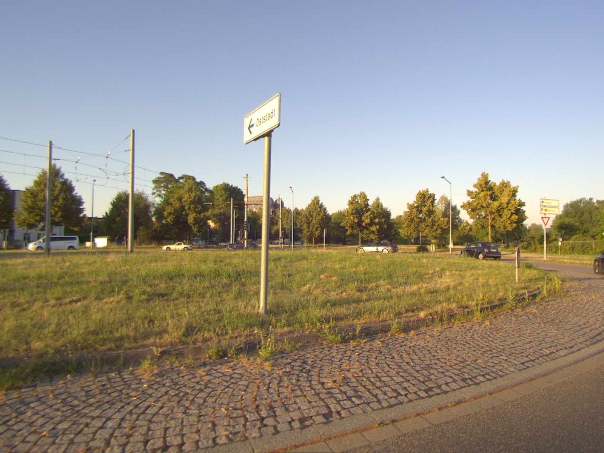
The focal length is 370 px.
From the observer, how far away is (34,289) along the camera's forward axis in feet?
23.2

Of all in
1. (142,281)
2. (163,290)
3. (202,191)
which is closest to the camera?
(163,290)

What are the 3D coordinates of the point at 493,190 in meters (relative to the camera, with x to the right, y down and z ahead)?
(25.32, -4.58, 48.91)

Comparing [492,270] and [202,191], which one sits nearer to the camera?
[492,270]

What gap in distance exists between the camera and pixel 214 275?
31.8ft

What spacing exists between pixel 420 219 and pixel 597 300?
49.2 m

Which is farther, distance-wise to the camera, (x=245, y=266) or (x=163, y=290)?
(x=245, y=266)

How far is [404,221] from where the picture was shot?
56.3m

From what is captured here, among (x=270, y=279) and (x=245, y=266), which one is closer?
(x=270, y=279)

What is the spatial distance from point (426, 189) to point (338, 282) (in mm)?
49963

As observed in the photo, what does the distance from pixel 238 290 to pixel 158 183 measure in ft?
231

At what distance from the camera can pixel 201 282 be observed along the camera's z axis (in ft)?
27.1

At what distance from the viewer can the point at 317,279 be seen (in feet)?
29.6

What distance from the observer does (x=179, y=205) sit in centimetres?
6358

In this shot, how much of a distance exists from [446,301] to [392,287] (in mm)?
1717

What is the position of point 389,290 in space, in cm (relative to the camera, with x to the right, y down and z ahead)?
(176, 124, 743)

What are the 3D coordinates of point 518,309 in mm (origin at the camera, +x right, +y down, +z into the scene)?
(4041, 1495, 6891)

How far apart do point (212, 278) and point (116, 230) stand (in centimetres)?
5830

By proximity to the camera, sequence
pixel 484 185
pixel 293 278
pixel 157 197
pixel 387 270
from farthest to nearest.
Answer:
pixel 157 197 > pixel 484 185 > pixel 387 270 > pixel 293 278

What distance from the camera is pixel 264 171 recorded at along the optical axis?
5.72 meters

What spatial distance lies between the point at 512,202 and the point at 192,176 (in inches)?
2094

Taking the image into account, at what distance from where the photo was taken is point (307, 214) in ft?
241

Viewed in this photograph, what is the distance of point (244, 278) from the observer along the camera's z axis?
9346 mm
